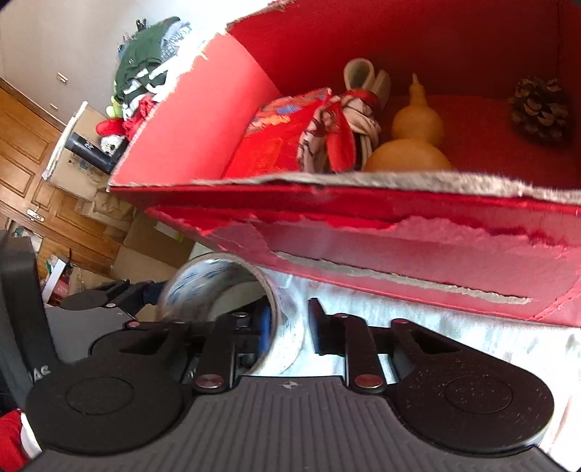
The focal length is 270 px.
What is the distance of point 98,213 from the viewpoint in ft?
3.08

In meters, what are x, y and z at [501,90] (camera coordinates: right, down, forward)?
(0.180, -0.125, 0.154)

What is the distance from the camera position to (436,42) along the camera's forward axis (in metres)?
0.15

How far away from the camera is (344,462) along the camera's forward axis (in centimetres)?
3.3

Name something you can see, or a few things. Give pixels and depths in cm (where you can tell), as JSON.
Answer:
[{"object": "red box", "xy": [418, 254], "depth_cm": 7.1}, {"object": "gourd", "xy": [414, 145], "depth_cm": 13.7}, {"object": "tape roll", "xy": [290, 333]}, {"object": "pine cone", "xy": [541, 109]}]

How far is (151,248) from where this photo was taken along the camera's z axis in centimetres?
117.7

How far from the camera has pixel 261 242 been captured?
116mm

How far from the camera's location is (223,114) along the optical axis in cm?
22.2

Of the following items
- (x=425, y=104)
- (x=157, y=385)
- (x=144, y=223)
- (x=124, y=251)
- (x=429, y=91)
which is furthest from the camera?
(x=124, y=251)

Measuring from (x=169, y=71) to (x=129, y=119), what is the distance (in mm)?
169

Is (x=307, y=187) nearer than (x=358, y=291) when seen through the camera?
Yes

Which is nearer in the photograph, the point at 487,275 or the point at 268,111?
the point at 487,275

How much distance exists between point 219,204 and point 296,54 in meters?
0.21

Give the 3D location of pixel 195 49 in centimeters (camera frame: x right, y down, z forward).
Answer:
(-23.6, -45.6, 52.1)

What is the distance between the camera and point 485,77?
6.01 inches

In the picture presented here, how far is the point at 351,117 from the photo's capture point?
0.567 ft

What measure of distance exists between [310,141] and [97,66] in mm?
1298

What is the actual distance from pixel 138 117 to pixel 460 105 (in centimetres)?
63.7
